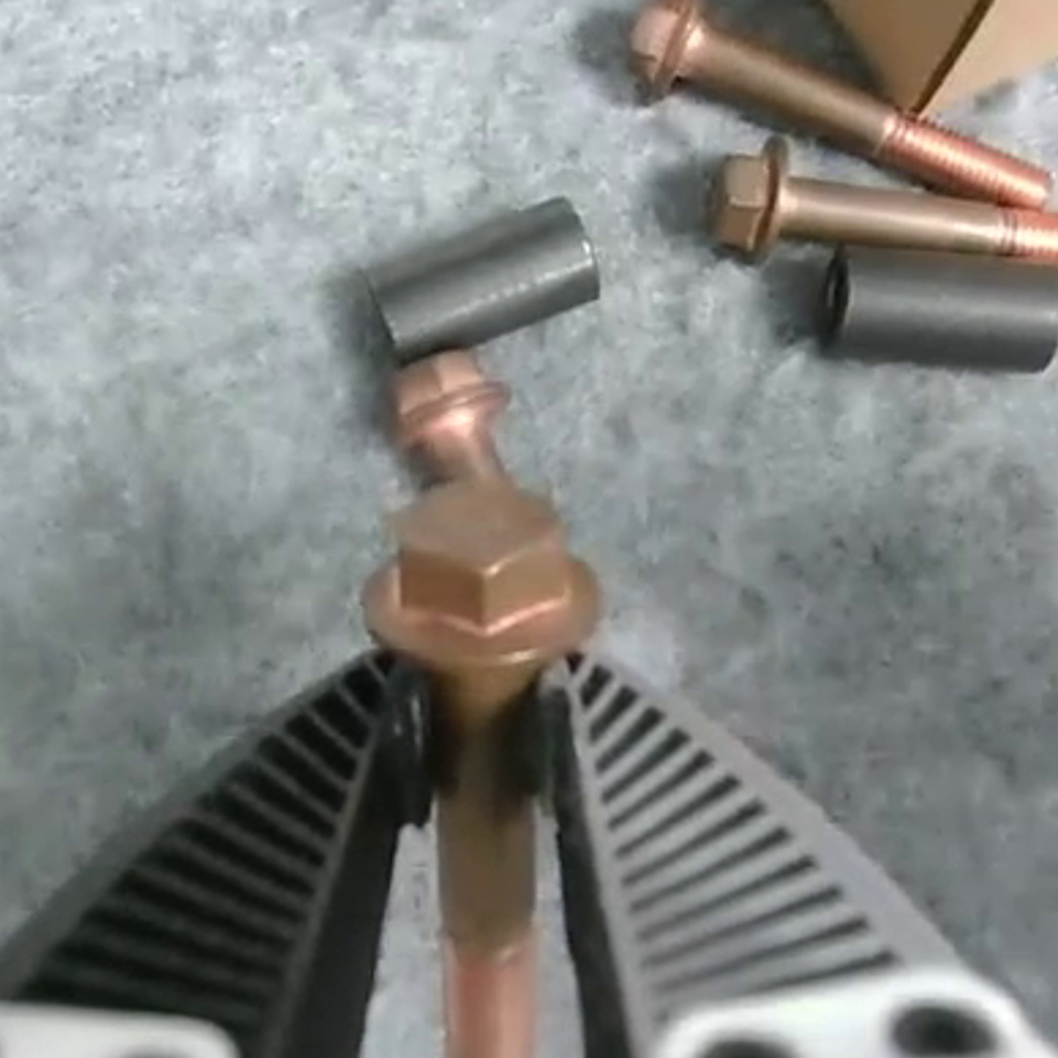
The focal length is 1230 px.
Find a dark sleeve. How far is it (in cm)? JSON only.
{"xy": [484, 279], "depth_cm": 18.9}
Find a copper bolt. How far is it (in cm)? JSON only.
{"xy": [484, 612], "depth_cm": 10.7}
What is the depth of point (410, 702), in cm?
11.4
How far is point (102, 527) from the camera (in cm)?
19.3
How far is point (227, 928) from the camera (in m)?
0.089
